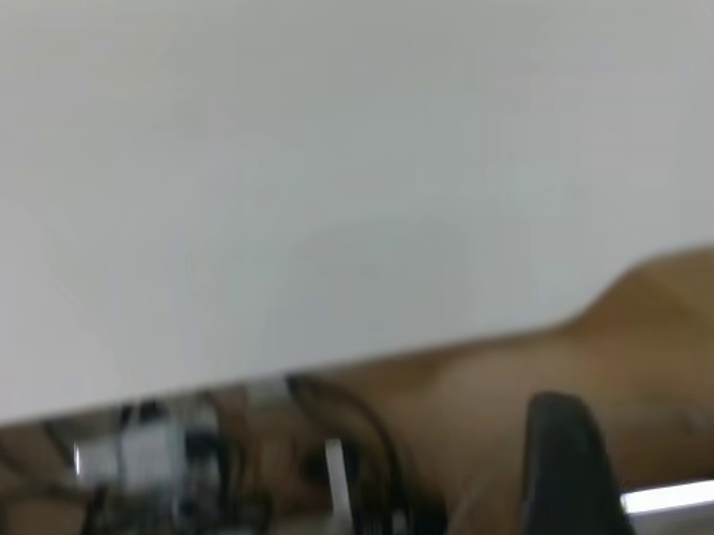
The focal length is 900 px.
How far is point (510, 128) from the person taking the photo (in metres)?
0.448

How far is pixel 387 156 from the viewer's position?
1.478ft

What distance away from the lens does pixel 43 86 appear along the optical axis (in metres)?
0.465

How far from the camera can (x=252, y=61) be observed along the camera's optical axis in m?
0.460

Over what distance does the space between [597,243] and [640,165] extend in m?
0.045

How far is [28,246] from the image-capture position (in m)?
0.457

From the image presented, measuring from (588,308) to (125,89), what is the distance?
0.841 ft

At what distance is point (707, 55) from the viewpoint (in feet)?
1.461

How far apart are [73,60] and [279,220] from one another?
13.3cm

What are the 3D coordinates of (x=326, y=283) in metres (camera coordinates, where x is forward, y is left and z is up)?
(0.445, 0.015, -0.008)

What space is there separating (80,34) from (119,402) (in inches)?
7.30

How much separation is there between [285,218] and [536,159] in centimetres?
12.8

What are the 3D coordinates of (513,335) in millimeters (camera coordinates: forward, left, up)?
(443, -77, -34)

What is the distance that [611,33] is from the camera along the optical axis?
45.0 cm

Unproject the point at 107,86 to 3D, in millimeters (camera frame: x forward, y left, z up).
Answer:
(463, 125, 91)

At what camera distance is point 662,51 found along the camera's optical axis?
1.467ft

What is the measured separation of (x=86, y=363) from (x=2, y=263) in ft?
0.215

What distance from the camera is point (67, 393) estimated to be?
1.467 ft
